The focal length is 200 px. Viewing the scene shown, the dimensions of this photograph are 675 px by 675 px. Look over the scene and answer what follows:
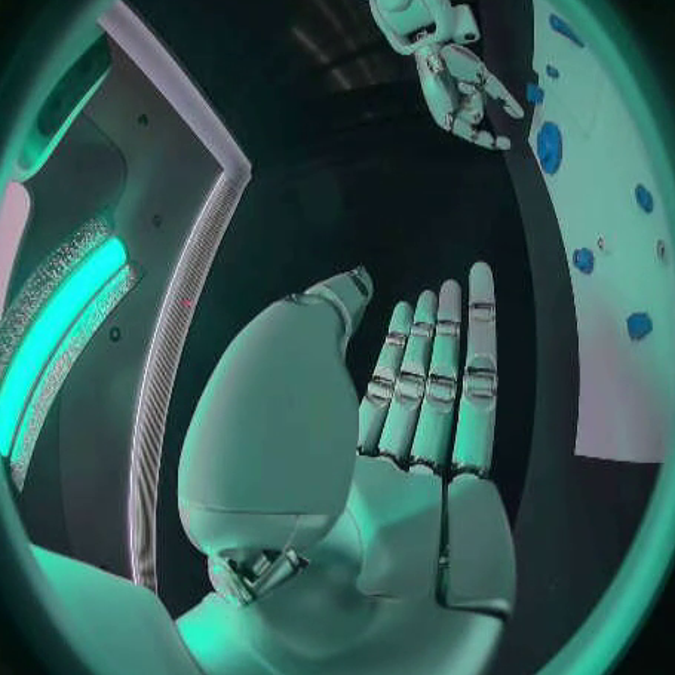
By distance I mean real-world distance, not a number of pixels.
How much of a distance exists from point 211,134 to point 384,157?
4.332 ft

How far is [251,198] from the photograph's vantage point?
1243 mm

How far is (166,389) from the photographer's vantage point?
0.984 metres

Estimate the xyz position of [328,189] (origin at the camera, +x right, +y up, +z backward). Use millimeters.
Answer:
(-44, 623, -956)

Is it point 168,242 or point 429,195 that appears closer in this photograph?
point 429,195

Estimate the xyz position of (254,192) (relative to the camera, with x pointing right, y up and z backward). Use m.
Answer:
(-0.600, 0.848, -1.255)

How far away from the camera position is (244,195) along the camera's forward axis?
131.1 cm

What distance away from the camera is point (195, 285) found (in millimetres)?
1128

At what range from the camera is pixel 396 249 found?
717mm

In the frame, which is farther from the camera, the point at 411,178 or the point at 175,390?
the point at 175,390

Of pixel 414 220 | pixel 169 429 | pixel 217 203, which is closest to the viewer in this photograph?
pixel 414 220

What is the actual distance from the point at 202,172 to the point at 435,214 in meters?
1.567

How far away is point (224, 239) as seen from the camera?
1221 mm

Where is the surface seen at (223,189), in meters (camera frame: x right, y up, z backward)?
(-0.866, 0.907, -1.236)

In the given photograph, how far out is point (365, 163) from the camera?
3.009 feet

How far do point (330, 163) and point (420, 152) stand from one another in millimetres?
513

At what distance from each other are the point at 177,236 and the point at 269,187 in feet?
2.268

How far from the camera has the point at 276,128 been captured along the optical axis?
3.769 ft

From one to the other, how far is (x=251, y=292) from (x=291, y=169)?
75.6 cm

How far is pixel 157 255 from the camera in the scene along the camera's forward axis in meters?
0.946

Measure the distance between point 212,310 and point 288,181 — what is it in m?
0.791

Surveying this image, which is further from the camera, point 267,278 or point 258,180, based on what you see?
point 258,180

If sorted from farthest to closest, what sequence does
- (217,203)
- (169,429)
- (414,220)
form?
(217,203), (169,429), (414,220)
